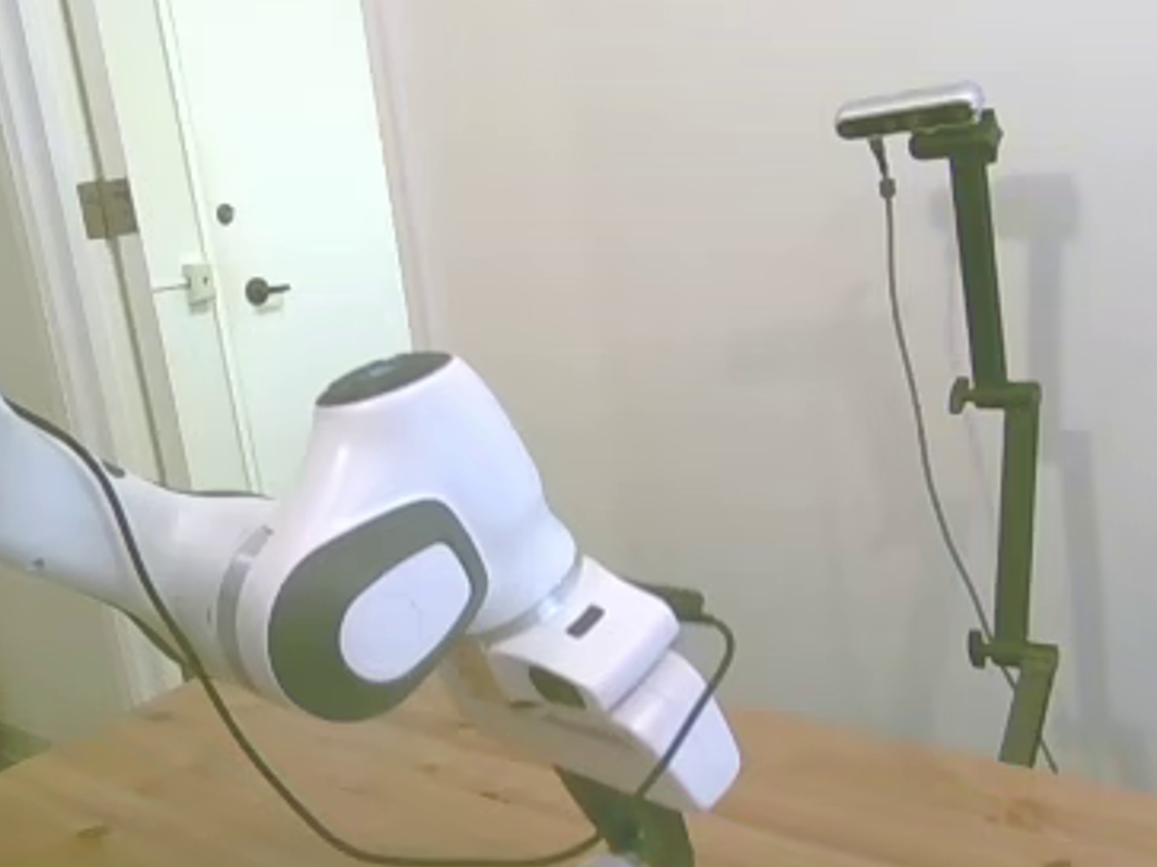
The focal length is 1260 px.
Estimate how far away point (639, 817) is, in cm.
68.8
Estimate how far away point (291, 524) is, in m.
0.561
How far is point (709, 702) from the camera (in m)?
0.611
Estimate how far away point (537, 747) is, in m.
0.708
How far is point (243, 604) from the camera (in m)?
0.555
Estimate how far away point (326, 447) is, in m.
0.575
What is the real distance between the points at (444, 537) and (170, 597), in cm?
15.1
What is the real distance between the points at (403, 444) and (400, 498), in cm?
2.5
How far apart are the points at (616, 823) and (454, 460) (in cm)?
26.8
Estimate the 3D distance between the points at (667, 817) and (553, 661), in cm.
15.4
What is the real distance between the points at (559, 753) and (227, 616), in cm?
21.8
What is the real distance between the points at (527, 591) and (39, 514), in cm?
22.9
